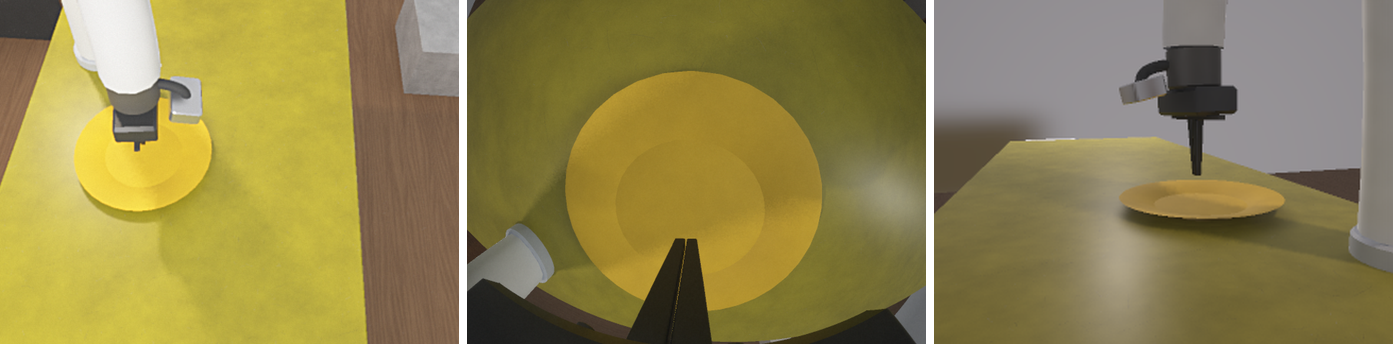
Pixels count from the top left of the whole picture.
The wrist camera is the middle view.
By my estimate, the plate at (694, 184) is 14.0 centimeters from the camera.
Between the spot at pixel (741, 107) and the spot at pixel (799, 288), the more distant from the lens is the spot at pixel (799, 288).
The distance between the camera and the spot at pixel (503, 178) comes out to 15.9 centimeters.
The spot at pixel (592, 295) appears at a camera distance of 19.0 centimeters.
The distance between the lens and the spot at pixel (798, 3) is 10.1 centimeters.
